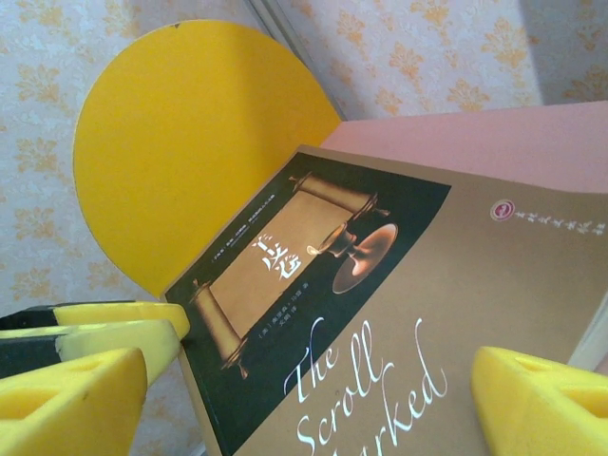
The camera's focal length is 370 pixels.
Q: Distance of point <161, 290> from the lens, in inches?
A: about 9.9 in
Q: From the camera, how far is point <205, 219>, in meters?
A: about 0.260 m
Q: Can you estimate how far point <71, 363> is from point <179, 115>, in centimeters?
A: about 18.9 cm
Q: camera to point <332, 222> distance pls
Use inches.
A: about 7.1 in
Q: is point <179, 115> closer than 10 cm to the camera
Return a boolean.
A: false
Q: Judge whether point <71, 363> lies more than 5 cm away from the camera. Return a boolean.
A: true
